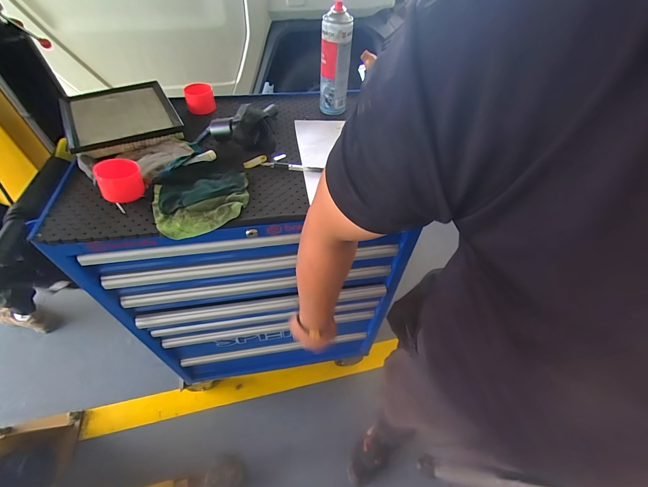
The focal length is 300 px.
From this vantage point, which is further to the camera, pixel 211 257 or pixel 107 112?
pixel 107 112

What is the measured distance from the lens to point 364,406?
1.194 meters

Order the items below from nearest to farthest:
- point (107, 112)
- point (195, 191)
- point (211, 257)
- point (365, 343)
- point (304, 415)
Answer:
point (195, 191) → point (211, 257) → point (107, 112) → point (365, 343) → point (304, 415)

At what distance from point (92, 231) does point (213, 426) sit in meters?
0.935

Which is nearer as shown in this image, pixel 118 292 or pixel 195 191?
pixel 195 191

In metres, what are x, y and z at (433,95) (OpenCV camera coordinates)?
(0.060, -0.081, 0.165)

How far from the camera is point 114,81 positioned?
5.842 ft

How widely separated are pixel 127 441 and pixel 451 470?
3.854ft

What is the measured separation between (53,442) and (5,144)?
1.135 metres

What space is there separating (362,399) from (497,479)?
847 millimetres

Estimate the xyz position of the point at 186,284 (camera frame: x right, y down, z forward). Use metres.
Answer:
(-0.293, 0.088, 0.643)

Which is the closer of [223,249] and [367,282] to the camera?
[223,249]

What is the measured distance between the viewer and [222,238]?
0.535 meters

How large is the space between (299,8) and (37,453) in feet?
6.960

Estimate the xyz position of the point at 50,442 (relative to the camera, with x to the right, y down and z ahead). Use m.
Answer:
(-0.912, 0.663, 1.007)

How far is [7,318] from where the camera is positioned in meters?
1.289

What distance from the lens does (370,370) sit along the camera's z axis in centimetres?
128.4

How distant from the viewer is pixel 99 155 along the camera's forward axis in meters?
0.598

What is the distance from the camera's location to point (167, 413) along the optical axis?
1141mm

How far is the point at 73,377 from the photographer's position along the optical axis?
49.97 inches

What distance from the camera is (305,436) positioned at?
1.137 metres

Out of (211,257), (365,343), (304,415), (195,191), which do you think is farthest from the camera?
(304,415)

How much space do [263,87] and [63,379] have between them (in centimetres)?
193.7
